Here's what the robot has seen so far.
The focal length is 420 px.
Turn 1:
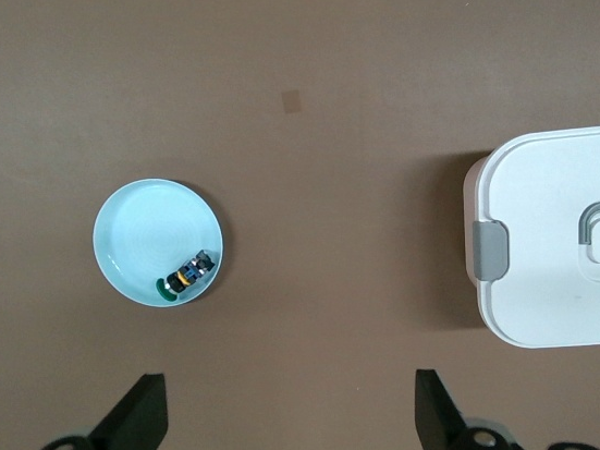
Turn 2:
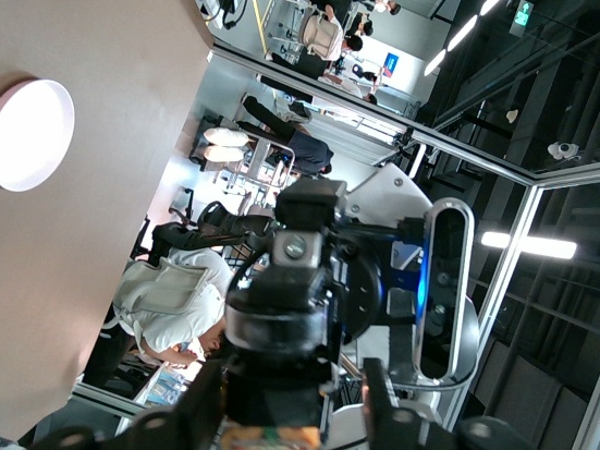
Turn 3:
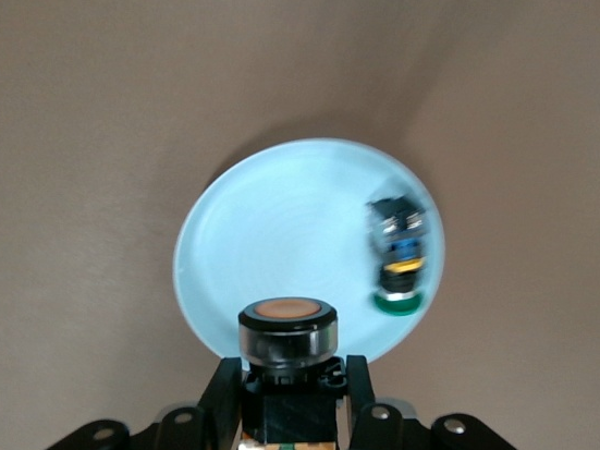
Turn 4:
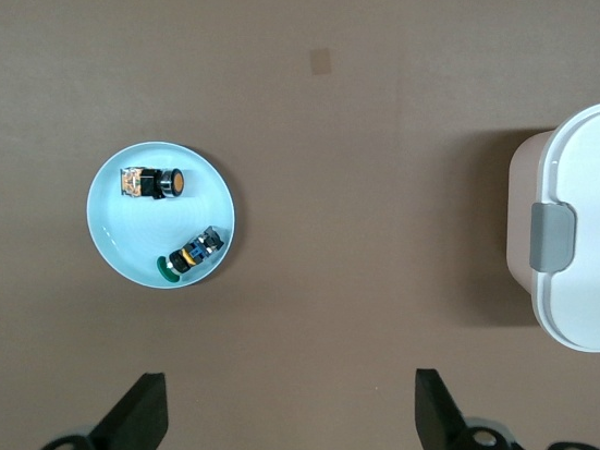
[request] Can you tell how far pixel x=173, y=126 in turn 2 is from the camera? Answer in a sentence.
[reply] Pixel x=173, y=126 in turn 2 lies at roughly 134.0 centimetres from the camera.
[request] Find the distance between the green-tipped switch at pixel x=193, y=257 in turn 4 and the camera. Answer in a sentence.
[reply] The camera sees the green-tipped switch at pixel x=193, y=257 in turn 4 at a depth of 51.8 centimetres.
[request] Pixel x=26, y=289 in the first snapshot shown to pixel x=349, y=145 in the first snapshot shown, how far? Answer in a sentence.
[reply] The direct distance between pixel x=26, y=289 in the first snapshot shown and pixel x=349, y=145 in the first snapshot shown works out to 52.4 centimetres.
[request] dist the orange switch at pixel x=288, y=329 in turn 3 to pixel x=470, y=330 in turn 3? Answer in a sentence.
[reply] The distance from the orange switch at pixel x=288, y=329 in turn 3 to pixel x=470, y=330 in turn 3 is 26.4 centimetres.
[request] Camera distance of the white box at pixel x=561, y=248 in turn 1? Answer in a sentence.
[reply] Measured from the camera, the white box at pixel x=561, y=248 in turn 1 is 42.9 centimetres away.
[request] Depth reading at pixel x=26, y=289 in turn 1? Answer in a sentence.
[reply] The image puts pixel x=26, y=289 in turn 1 at a depth of 64.9 centimetres.
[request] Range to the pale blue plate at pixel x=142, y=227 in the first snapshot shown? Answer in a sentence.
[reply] The depth of the pale blue plate at pixel x=142, y=227 in the first snapshot shown is 61.6 centimetres.
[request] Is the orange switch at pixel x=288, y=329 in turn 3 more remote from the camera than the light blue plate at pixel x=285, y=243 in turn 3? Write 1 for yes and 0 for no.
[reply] 0
